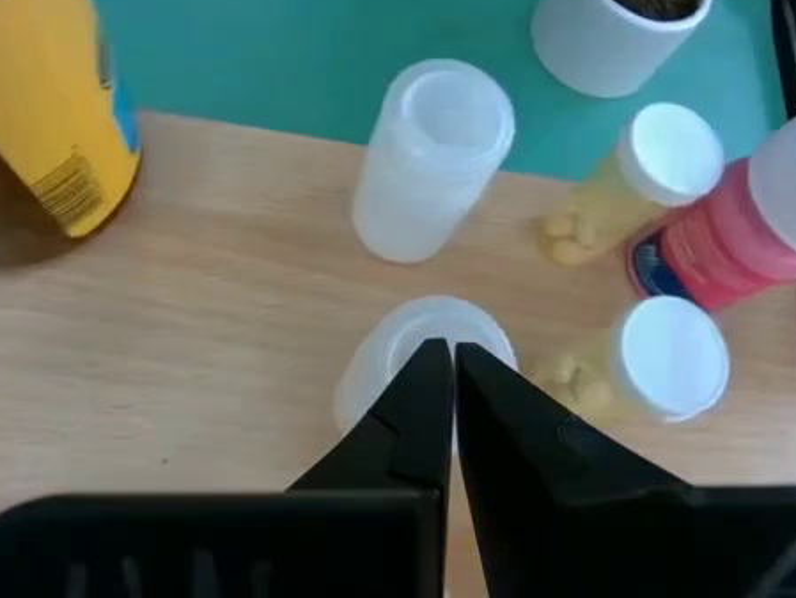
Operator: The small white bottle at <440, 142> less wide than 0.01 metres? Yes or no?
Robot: No.
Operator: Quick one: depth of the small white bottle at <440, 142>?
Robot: It's about 132 millimetres away.
